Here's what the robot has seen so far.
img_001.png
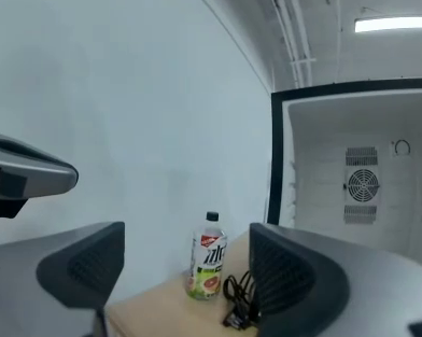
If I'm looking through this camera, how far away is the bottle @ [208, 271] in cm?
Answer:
~37.7 cm
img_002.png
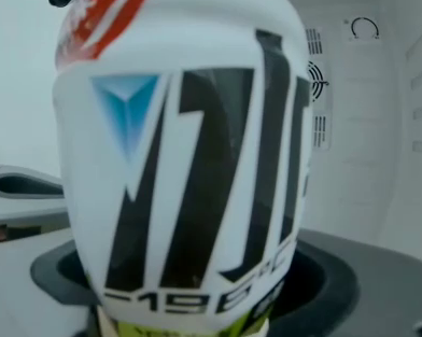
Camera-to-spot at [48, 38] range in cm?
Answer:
~41.8 cm
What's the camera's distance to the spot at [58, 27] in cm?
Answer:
~44.8 cm
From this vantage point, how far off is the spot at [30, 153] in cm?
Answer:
~50.6 cm
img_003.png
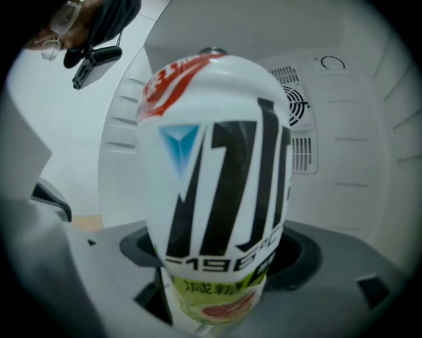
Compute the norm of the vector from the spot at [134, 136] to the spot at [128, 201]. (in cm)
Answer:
~30.8 cm
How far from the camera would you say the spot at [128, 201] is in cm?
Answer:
~35.8 cm
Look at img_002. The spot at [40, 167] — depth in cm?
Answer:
~58.0 cm
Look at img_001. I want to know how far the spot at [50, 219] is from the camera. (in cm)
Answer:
~28.0 cm
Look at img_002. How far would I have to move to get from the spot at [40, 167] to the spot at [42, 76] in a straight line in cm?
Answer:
~49.5 cm
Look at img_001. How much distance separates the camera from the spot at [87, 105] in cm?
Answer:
~33.7 cm
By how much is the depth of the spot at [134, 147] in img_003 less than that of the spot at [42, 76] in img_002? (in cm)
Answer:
6.5 cm
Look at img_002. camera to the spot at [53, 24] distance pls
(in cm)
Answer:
~40.2 cm
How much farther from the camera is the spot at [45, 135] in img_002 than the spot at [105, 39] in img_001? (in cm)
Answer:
26.1 cm
